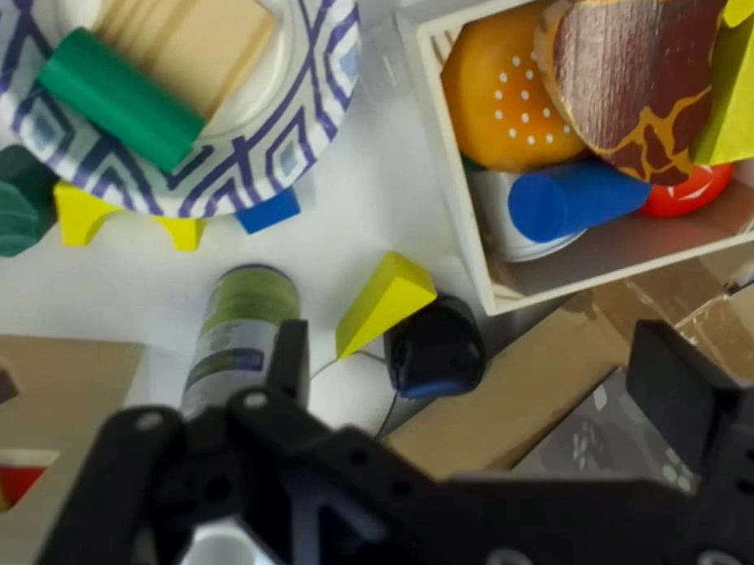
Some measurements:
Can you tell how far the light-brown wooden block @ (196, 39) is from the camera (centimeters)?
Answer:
It's roughly 25.5 centimeters from the lens.
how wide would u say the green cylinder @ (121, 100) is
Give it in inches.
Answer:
I'd put it at 1.2 inches.
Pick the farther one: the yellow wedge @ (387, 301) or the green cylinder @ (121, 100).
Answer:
That would be the yellow wedge.
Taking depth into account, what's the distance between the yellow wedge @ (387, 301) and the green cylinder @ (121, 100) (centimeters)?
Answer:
The distance is about 14.8 centimeters.
